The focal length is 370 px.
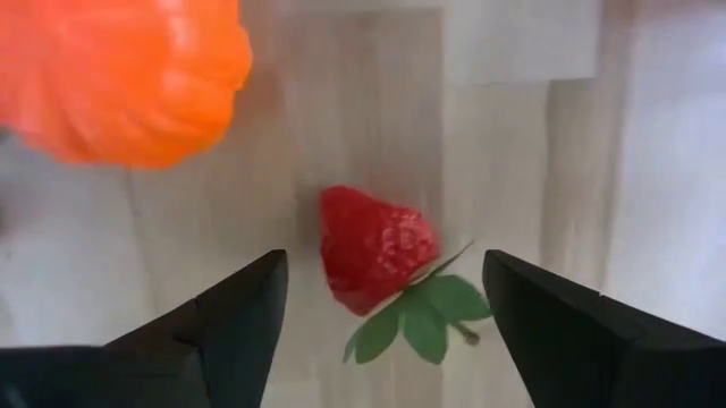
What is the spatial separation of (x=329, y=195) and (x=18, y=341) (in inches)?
4.16

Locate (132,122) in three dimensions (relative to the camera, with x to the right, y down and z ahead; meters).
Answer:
(-0.041, -0.014, 0.065)

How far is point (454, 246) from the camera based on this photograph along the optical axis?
0.380ft

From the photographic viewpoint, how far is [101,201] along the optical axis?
0.333 ft

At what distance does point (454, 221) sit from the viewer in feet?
0.372

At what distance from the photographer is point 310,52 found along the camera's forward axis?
0.095 m

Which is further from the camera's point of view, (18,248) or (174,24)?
(18,248)

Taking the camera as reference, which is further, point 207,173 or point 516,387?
point 516,387

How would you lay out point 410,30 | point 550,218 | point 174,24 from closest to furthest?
point 174,24
point 410,30
point 550,218

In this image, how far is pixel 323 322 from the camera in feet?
0.394

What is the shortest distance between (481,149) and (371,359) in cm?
7.8

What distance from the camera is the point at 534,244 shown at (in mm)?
118

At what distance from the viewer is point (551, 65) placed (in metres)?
0.102

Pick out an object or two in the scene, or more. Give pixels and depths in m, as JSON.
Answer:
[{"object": "loose strawberry", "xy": [374, 249], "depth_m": 0.086}, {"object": "orange fruit", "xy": [119, 75], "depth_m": 0.062}]

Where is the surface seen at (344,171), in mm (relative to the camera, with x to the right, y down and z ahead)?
(-5, -9, 105)

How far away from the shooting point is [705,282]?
0.422ft

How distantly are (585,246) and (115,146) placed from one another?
0.434 feet

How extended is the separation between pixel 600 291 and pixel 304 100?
0.117 metres
